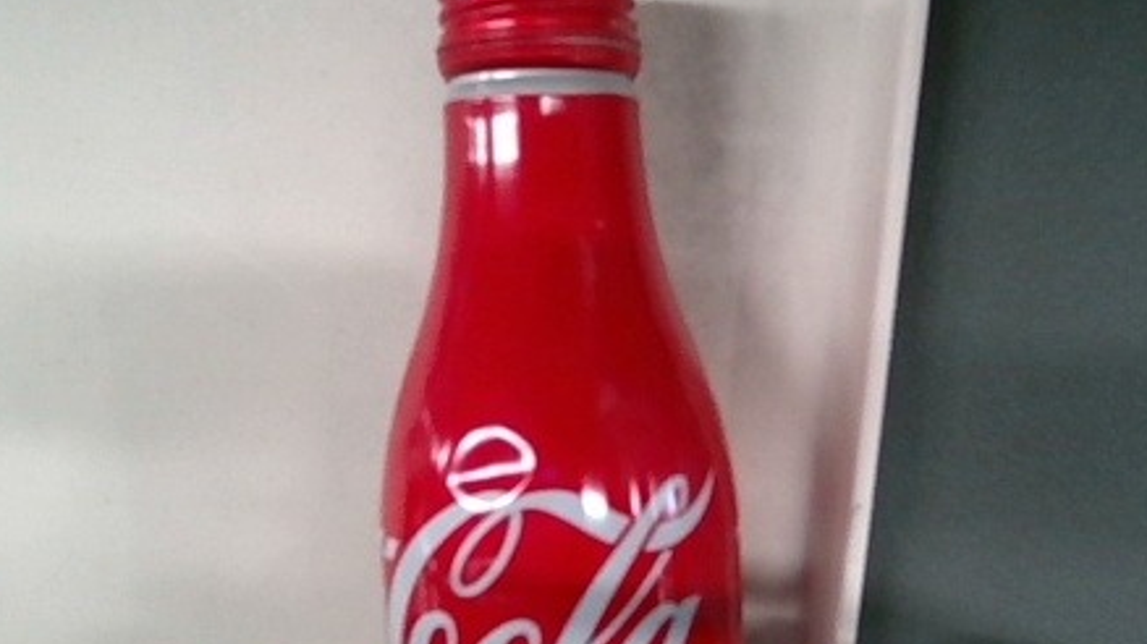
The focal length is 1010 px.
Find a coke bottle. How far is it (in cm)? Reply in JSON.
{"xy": [559, 556], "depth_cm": 13.0}
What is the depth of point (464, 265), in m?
0.138
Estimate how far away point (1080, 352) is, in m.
0.170
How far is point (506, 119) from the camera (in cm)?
13.5
